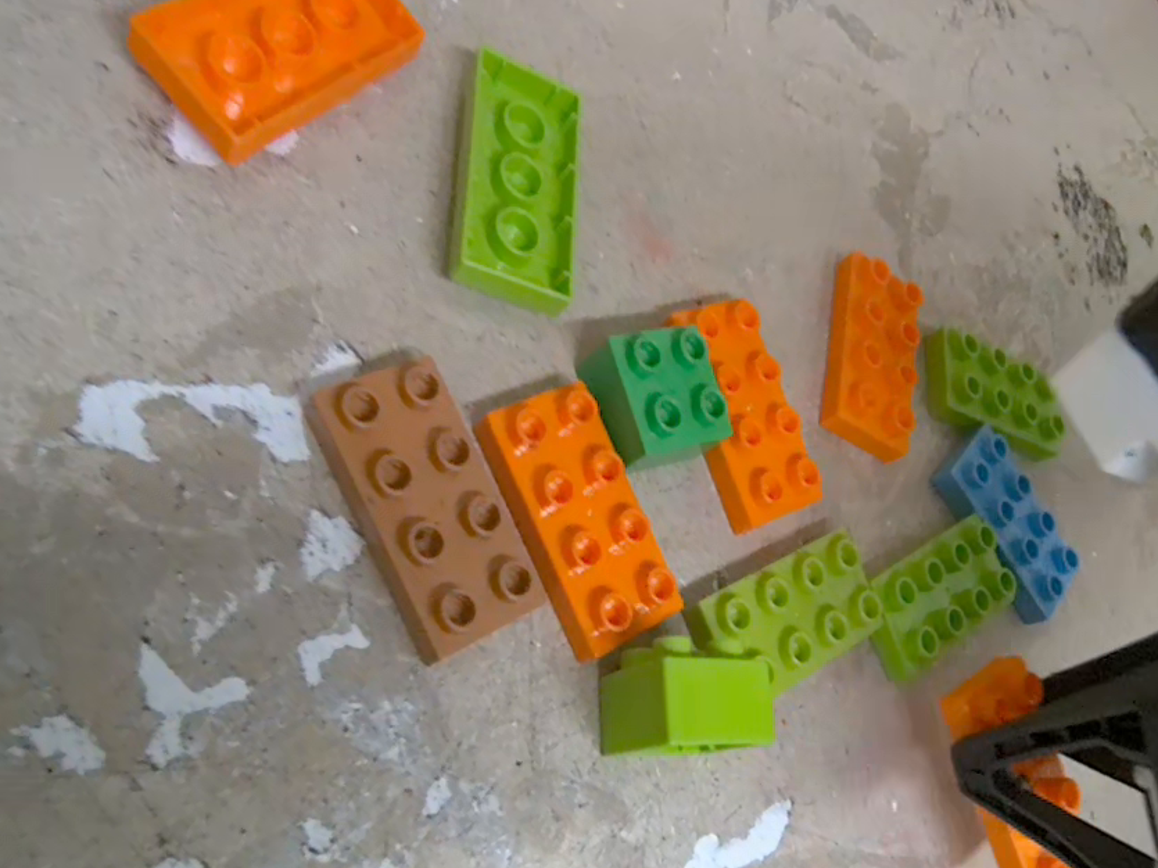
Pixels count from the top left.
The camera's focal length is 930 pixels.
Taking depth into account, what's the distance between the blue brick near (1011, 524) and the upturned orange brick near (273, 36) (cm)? Estimated: 26.9 cm.
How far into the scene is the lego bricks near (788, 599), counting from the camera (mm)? Close to 268 mm.
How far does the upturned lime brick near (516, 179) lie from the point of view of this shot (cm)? It's 25.6 cm away.
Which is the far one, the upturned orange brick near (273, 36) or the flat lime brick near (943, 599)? It's the flat lime brick.
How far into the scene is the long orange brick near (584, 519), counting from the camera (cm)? 24.0 cm or so.
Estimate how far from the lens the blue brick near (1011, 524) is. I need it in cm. Looks like 33.7 cm.
